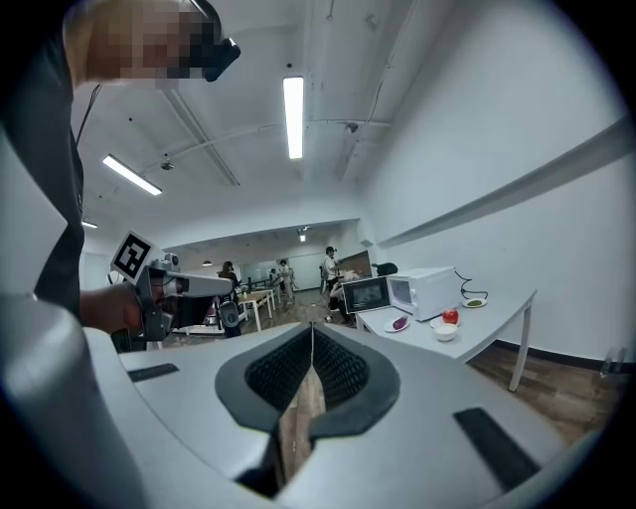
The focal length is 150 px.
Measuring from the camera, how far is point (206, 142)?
5.581ft

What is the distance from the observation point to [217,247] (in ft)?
16.650

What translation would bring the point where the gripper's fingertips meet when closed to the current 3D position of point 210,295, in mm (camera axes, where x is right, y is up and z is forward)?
(-154, -18, 92)

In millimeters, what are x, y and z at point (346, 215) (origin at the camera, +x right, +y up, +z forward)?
(729, 800, 3390)

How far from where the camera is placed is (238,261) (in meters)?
5.115

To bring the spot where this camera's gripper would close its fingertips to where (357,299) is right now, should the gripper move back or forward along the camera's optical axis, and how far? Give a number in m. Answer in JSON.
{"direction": "forward", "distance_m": 1.035}

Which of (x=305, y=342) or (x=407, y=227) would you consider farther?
(x=407, y=227)

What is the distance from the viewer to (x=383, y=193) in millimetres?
2552

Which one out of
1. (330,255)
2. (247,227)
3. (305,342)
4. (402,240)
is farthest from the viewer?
(330,255)

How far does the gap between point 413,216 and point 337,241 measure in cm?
361.2

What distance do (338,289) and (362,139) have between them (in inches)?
111.55

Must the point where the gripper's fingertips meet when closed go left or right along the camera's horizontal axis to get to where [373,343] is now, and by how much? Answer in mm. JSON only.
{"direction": "right", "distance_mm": 40}

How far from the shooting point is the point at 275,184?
3359 millimetres

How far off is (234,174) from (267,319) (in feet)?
12.345

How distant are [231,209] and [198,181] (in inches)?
43.60

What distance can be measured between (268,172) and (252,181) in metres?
0.494

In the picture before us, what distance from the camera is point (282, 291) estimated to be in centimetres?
559.3

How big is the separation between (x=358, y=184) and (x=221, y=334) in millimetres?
4799

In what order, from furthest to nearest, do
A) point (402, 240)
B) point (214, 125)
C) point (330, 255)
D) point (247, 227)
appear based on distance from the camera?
point (330, 255) → point (247, 227) → point (402, 240) → point (214, 125)

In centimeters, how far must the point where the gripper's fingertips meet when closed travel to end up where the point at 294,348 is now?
2.3

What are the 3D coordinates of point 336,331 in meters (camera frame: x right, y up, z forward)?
(0.015, -0.056, 0.095)

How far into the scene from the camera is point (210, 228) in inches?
124.52

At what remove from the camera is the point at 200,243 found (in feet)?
10.748

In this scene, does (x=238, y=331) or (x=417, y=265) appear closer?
(x=417, y=265)

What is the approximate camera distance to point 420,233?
76.96 inches

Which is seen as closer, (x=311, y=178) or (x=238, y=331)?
(x=238, y=331)

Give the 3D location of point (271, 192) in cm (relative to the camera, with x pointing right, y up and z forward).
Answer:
(-101.6, 135.0, 333.5)
